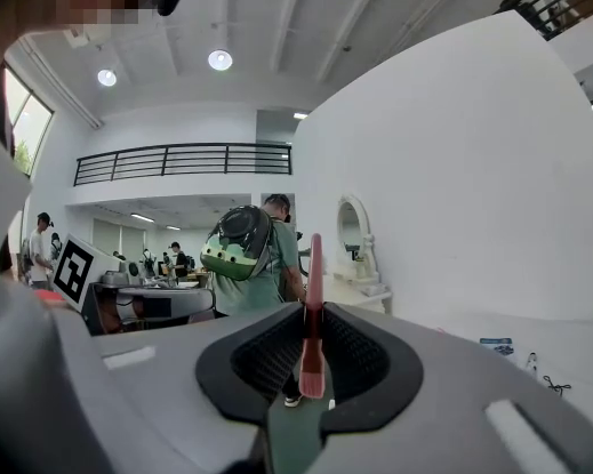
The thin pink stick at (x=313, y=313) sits 11 cm from the camera.
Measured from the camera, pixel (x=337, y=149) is 174 cm away.
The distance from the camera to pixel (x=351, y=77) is 371 cm.
